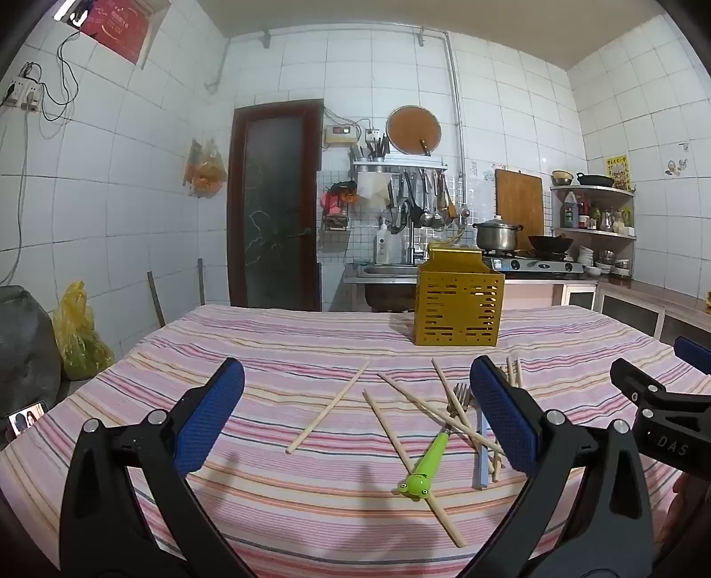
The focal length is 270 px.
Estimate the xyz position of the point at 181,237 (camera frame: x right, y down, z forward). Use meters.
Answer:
(-1.124, -0.297, 1.509)

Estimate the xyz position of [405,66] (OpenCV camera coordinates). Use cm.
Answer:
(36.4, -157.0, 151.1)

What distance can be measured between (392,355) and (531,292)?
47.75 inches

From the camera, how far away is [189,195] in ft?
5.06

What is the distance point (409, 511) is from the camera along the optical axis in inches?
5.55

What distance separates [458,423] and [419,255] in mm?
1501

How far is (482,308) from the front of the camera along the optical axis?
1.416 ft

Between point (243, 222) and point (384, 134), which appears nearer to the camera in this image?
point (384, 134)

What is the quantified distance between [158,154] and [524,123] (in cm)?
252.8

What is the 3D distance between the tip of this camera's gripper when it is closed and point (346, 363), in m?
0.27

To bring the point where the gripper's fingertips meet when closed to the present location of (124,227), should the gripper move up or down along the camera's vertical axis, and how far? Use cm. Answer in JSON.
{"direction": "up", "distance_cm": 30.4}

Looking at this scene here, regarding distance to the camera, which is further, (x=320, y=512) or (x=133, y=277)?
(x=133, y=277)

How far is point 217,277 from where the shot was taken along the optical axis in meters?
1.77

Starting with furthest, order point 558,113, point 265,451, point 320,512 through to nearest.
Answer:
point 558,113 → point 265,451 → point 320,512

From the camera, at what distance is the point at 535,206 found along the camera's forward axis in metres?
1.66

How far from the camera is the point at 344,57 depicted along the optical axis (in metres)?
1.50

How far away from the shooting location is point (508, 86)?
1.52 metres

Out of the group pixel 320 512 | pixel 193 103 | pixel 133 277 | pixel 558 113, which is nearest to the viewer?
pixel 320 512

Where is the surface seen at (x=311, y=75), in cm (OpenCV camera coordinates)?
(-30.9, -146.9, 152.5)

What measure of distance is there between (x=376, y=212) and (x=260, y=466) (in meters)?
1.63

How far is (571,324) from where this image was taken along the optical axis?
479mm

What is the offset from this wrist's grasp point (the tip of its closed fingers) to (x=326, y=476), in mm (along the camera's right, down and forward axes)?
(-22, 119, 48)

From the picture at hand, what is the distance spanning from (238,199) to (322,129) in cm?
72.9

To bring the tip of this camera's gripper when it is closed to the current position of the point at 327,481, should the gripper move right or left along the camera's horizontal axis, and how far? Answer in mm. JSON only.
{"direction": "left", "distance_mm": 22}

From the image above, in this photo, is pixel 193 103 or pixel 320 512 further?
pixel 193 103

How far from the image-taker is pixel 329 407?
27.5 cm

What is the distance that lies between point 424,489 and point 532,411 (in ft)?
0.45
